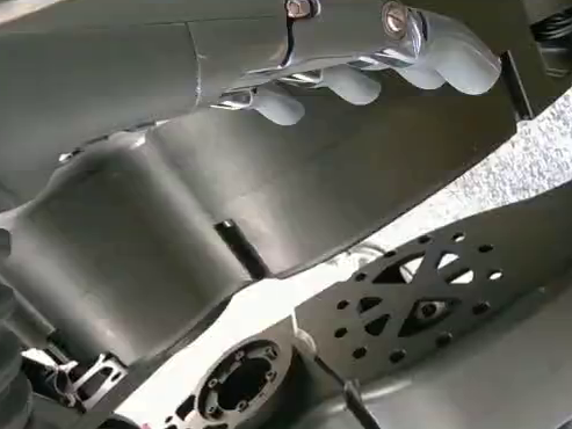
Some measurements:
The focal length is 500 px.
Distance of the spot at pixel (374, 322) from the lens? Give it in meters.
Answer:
Its depth is about 0.300m.
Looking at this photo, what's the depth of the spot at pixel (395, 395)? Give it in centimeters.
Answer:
Depth: 25.7cm.
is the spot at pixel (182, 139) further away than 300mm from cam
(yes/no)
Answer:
No
